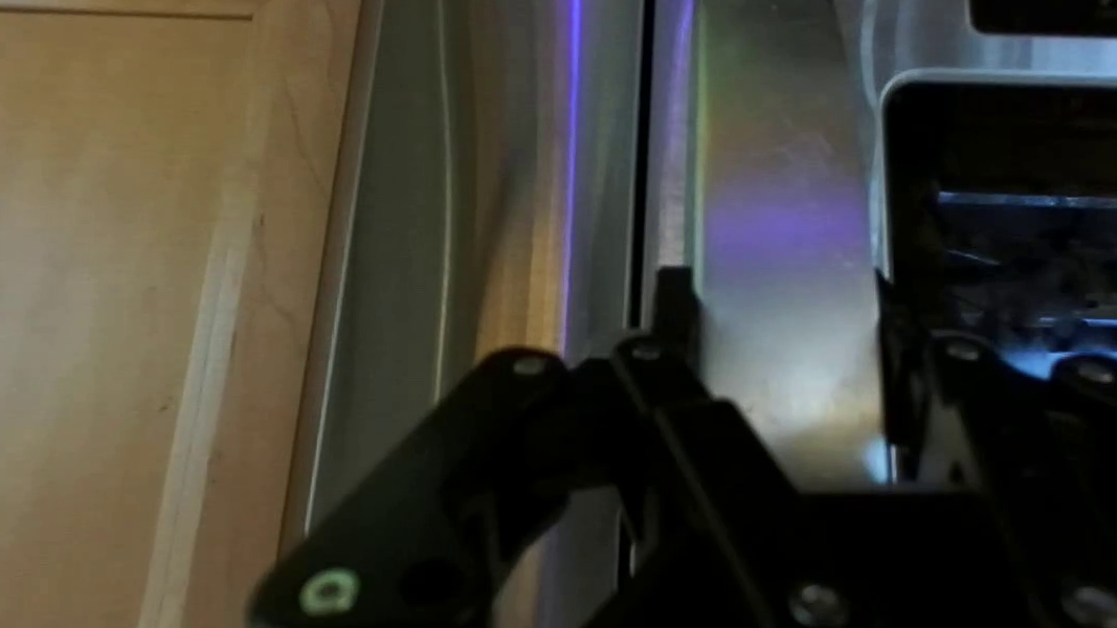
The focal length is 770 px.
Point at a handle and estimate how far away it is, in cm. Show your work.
Location: (783, 189)
Opposite edges: (684, 221), (867, 210)
Apparent size = √((867 - 684)² + (221 - 210)²) = 183 px
True size ≈ 3.9 cm
Distance from the camera = focal length · true size / apparent size = 770 · 3.9 / 183 = 16.4 cm
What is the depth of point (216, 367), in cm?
27.3
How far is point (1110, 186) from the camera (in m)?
0.209
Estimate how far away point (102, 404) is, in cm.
27.3
